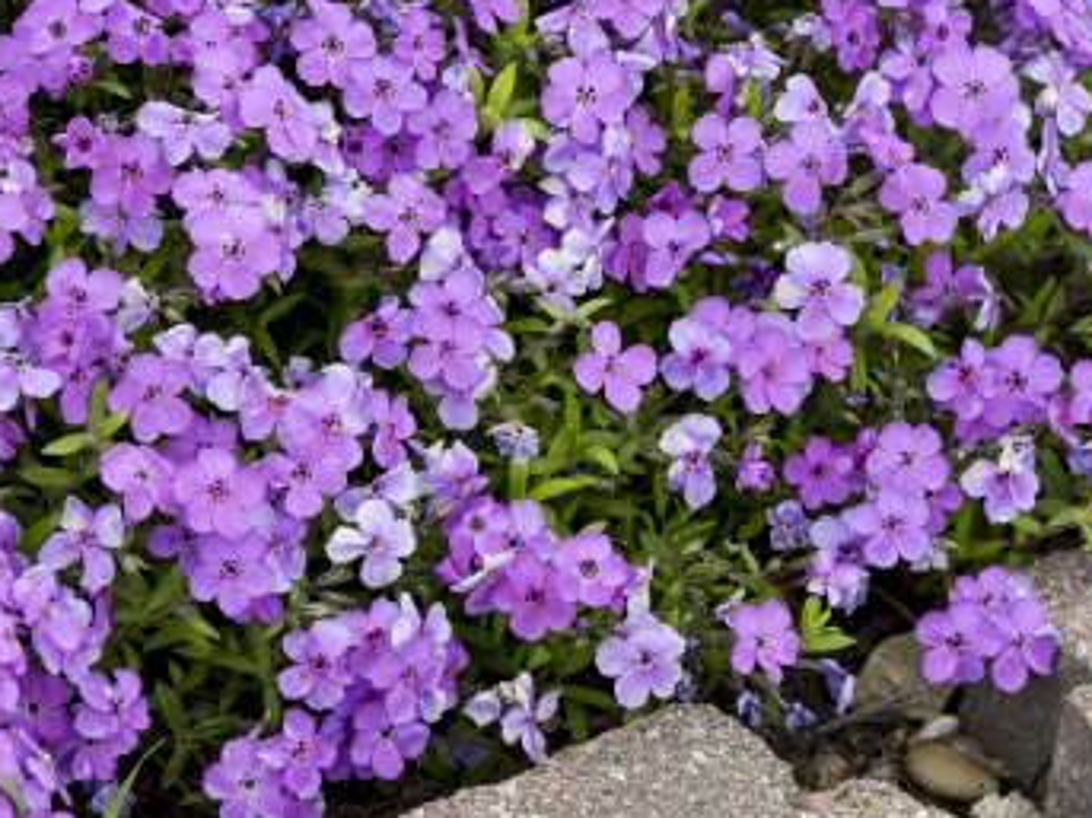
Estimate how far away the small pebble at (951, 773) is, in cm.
249.6
